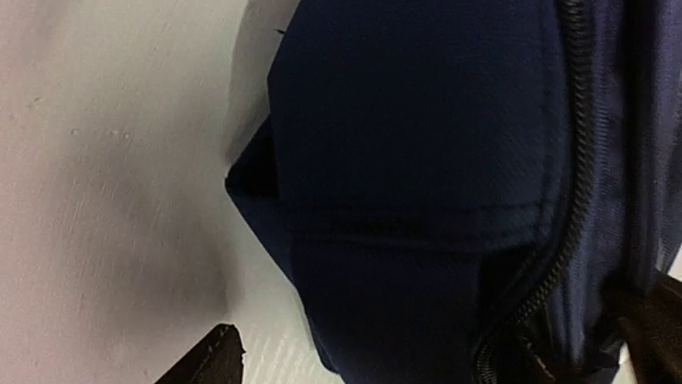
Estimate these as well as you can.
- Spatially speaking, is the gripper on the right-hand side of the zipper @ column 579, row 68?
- no
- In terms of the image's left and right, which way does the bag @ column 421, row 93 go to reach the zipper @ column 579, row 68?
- right
